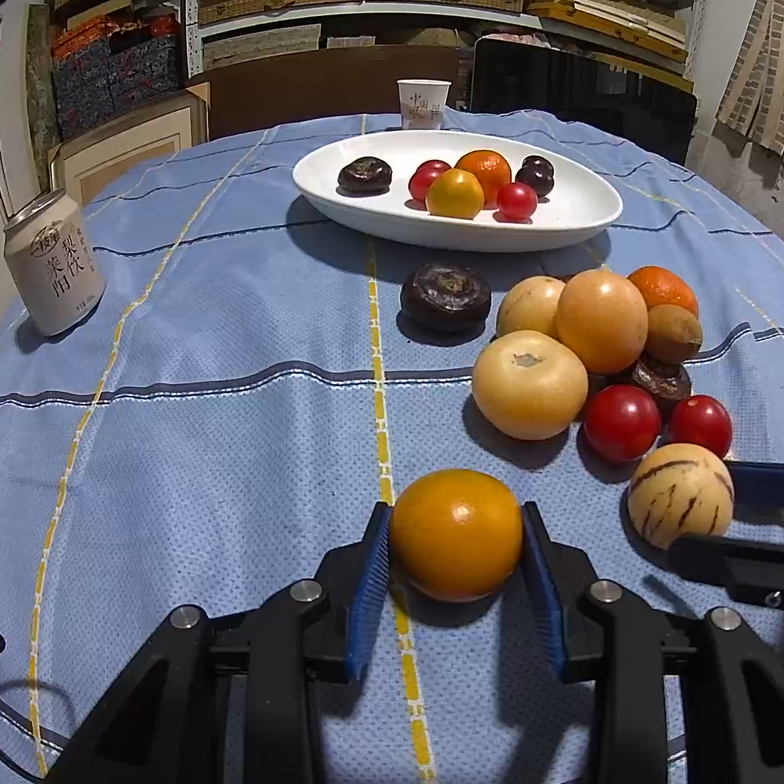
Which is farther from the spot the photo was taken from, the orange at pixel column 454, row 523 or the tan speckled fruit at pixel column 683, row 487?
the tan speckled fruit

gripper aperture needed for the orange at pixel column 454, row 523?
3.5 cm

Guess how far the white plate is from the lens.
30.0 cm

